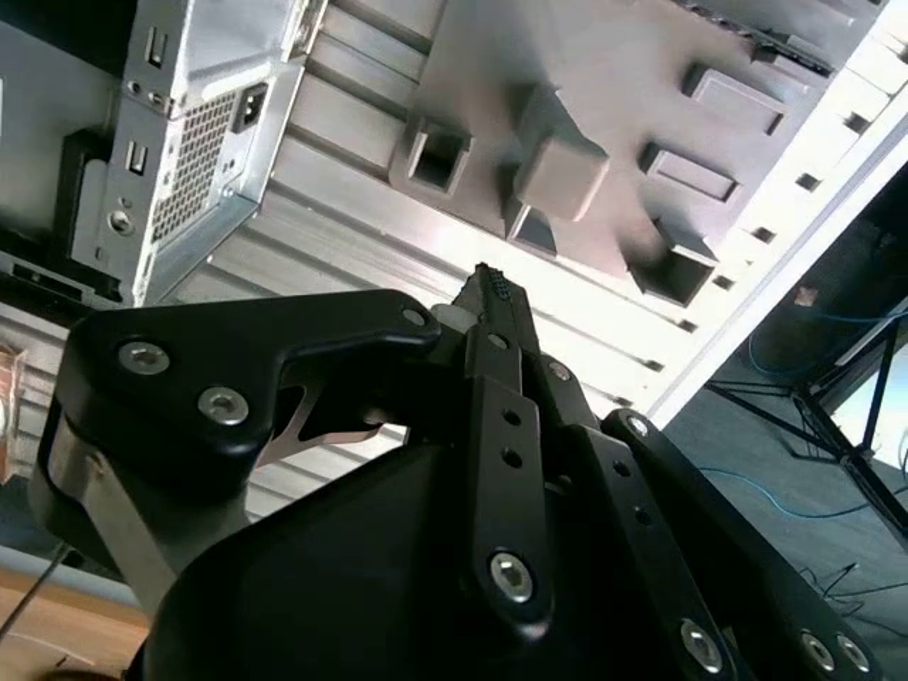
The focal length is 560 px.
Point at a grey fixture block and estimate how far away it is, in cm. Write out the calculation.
Pixel: (711, 88)
Edge pixels: (687, 78), (777, 123)
Apparent size = √((777 - 687)² + (123 - 78)²) = 101 px
Real size ≈ 5.9 cm
Distance from the camera = focal length · real size / apparent size = 560 · 5.9 / 101 = 32.7 cm
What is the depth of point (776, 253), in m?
0.376
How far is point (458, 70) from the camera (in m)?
0.320
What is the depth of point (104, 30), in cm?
18.7
